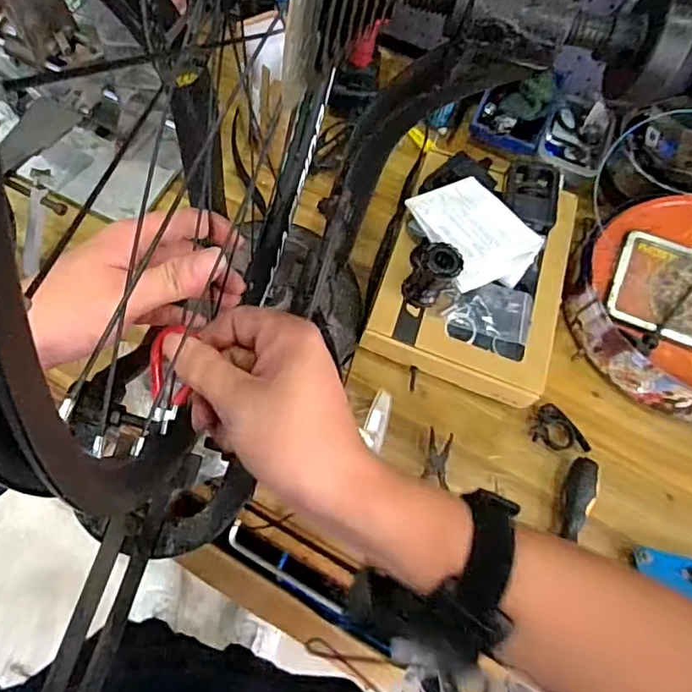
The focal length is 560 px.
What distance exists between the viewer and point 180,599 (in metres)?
1.347

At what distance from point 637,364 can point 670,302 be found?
0.103m

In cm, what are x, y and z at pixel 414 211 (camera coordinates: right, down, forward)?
(8.3, -18.6, 74.2)

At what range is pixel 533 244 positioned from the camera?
70.1 centimetres

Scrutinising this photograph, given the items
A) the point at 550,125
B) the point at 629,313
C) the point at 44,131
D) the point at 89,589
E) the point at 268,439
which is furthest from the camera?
the point at 550,125

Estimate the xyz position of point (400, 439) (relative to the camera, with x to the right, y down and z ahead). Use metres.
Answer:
(0.058, 0.106, 0.731)

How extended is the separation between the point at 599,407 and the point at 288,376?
624 mm

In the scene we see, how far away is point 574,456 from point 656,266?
0.879 feet

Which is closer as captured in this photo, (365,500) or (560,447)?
(365,500)

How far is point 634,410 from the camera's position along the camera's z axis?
0.807 meters

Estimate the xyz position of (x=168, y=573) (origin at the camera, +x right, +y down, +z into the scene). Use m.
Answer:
(-0.429, 0.514, 1.358)

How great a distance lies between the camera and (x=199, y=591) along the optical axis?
1352mm

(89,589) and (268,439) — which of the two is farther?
(89,589)

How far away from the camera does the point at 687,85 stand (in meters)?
0.799

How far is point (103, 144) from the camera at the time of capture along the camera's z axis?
0.789m

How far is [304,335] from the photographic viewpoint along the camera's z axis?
29.3 cm

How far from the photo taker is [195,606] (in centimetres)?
134.9

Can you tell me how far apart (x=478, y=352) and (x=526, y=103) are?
0.425m

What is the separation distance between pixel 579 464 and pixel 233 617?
92.6cm

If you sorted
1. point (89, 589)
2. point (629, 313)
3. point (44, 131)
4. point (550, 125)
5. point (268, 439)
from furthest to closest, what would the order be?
point (550, 125)
point (629, 313)
point (44, 131)
point (89, 589)
point (268, 439)

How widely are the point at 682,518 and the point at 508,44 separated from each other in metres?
0.690

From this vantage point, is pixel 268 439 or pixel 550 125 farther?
pixel 550 125

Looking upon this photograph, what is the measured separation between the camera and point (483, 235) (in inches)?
27.54
